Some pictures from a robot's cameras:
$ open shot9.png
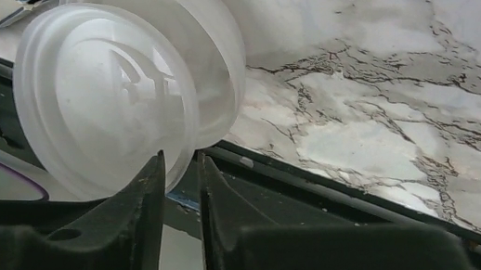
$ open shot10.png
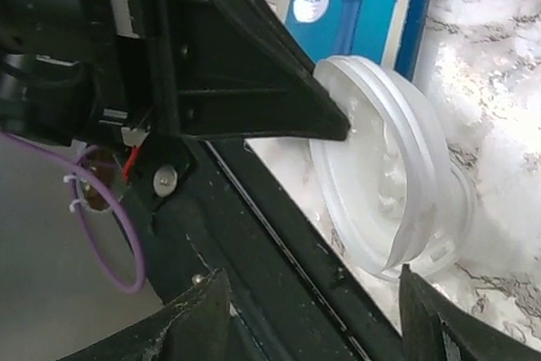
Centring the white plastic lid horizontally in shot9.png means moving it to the right.
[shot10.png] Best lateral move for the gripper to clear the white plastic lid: left.
